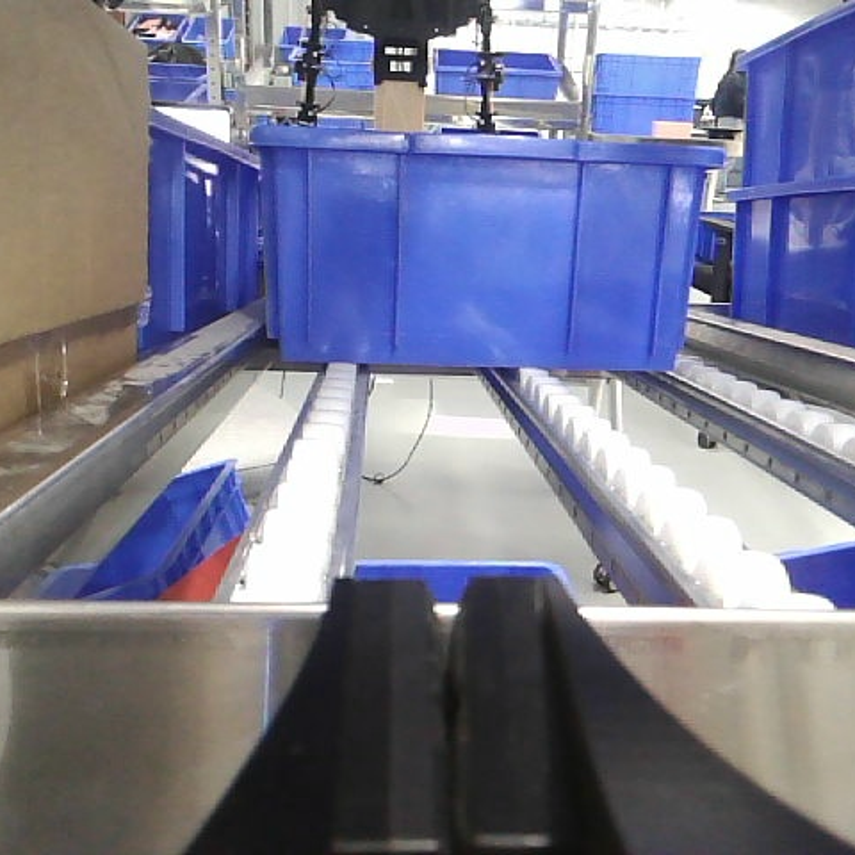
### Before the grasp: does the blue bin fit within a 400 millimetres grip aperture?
Yes.

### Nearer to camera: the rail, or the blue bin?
Weighing the rail against the blue bin for camera distance, the nearer is the rail.

